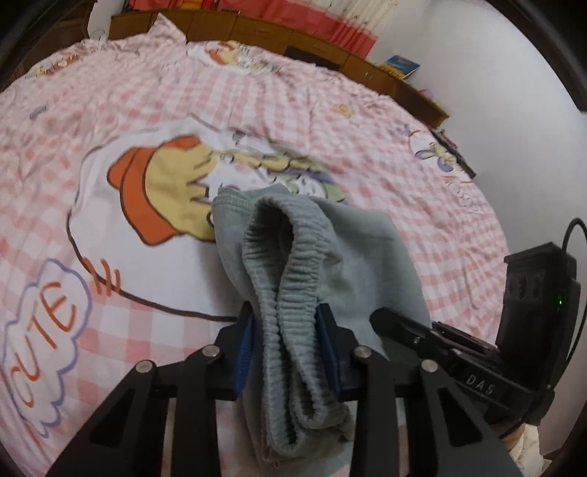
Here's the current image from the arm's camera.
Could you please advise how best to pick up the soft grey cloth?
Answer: Pinch a raised fold gently.
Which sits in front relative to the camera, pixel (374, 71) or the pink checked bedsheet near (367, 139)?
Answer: pink checked bedsheet near (367, 139)
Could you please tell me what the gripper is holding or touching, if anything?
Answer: The gripper's black fingers are at a bunched-up grey cloth.
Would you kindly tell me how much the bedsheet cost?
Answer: Sorry, the photo can't show its price.
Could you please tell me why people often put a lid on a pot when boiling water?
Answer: A lid keeps heat in, so the water boils sooner.
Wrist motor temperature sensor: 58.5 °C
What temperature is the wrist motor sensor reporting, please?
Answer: 58.5 °C
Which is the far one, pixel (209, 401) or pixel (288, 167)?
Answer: pixel (288, 167)
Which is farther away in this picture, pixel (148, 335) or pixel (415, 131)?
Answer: pixel (415, 131)
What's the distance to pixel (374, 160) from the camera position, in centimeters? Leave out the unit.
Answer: 37.0
